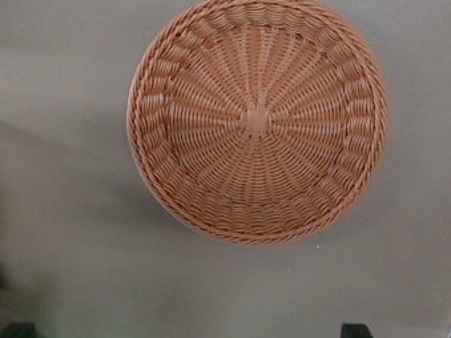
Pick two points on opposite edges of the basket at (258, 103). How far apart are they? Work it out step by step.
Real size ≈ 28.8 cm
Edge pixels: (128, 116), (386, 116)
Size in the image = 386 - 128 = 258 px
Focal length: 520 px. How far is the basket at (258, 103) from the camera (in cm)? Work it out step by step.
Depth = focal length · real size / size in the image = 520 · 28.8 / 258 = 58.0 cm
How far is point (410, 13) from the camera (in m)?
0.588
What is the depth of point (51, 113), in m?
0.647
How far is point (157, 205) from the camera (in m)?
0.675
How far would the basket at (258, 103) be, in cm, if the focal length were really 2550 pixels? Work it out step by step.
Depth = focal length · real size / size in the image = 2550 · 28.8 / 258 = 284.7 cm
